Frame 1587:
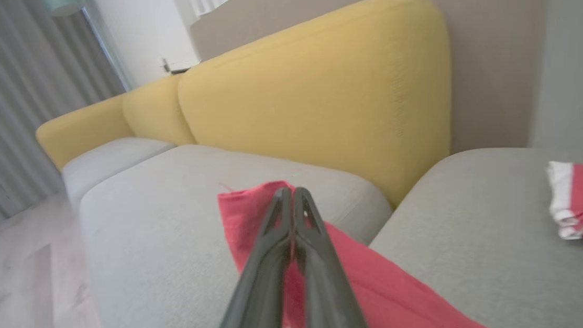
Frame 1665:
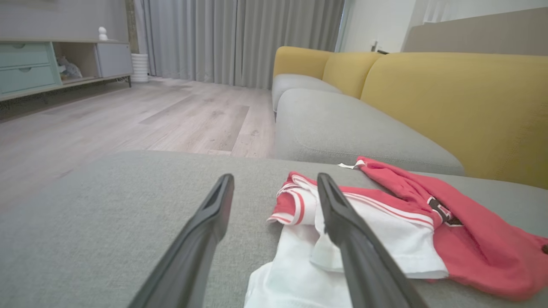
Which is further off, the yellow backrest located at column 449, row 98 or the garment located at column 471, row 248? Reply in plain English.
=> The yellow backrest, I'd say.
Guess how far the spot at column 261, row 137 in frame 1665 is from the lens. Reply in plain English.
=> It's roughly 151.4 cm from the lens.
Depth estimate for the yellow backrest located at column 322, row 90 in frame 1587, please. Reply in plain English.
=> I'd estimate 62.9 cm.
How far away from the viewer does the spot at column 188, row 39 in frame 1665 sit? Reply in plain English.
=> It's 310.3 cm away.
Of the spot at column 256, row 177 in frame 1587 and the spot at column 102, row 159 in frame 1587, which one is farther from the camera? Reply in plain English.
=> I'd go with the spot at column 102, row 159 in frame 1587.
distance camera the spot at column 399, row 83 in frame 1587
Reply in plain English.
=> Roughly 53.2 cm from the viewpoint.
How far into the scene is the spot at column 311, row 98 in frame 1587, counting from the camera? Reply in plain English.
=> It's 66.4 cm away.
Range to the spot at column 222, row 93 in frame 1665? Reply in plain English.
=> The depth is 268.5 cm.
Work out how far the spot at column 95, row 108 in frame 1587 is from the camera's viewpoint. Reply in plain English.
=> 205.0 cm, roughly.
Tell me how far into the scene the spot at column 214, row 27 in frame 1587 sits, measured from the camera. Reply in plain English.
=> Somewhere near 130.8 cm.
